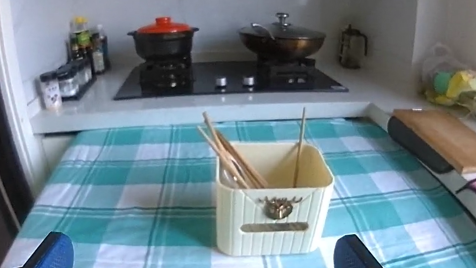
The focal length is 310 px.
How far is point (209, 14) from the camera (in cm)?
125.9
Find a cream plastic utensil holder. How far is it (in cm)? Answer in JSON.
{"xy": [253, 224], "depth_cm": 41.6}
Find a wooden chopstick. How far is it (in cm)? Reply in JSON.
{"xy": [295, 176], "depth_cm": 48.0}
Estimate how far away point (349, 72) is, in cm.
116.8
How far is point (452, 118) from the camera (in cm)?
68.4
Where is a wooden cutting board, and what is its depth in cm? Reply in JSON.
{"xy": [460, 147], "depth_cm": 54.0}
